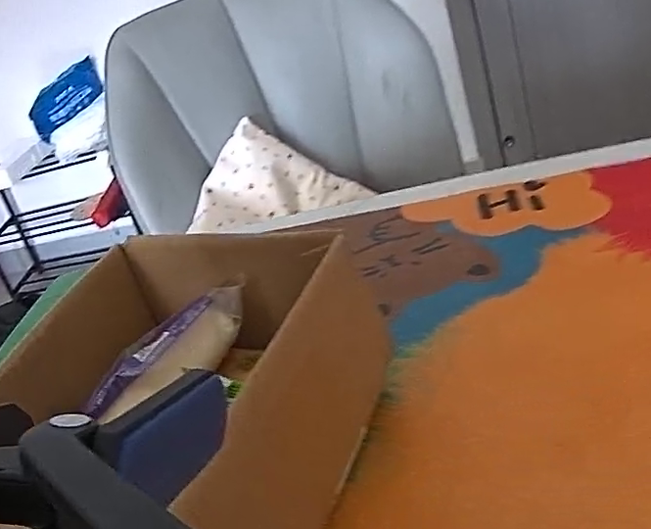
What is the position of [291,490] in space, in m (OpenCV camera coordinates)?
(-0.016, 0.090, 0.285)

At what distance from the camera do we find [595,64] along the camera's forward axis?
1.826m

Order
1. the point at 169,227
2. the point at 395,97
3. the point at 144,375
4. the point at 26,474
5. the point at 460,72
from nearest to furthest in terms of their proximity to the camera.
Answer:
the point at 26,474 → the point at 144,375 → the point at 169,227 → the point at 395,97 → the point at 460,72

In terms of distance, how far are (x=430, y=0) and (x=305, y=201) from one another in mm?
1070

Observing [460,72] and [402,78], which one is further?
[460,72]

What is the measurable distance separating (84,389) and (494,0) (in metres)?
1.683

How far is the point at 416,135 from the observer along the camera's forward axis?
98.1 centimetres

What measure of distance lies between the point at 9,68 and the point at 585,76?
1731 millimetres

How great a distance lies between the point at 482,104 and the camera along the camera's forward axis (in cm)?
193.5

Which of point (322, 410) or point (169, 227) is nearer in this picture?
point (322, 410)

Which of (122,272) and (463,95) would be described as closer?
(122,272)

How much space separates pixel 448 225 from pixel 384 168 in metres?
0.494

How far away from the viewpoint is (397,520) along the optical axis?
31.9 centimetres

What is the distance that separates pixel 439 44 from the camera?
6.122ft

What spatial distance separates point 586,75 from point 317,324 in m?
1.768

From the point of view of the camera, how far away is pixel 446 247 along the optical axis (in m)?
0.508

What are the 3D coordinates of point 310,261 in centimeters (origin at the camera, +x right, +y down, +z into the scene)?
(-0.7, -0.2, 36.5)

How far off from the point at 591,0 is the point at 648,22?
172mm

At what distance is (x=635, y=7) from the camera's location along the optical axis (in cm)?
172.3

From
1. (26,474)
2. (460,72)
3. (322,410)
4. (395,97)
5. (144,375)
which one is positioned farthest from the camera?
(460,72)

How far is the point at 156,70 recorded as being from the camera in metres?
0.920

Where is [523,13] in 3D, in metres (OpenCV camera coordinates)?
(0.508, -0.658, 1.787)

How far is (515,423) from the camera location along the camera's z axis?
0.348 metres
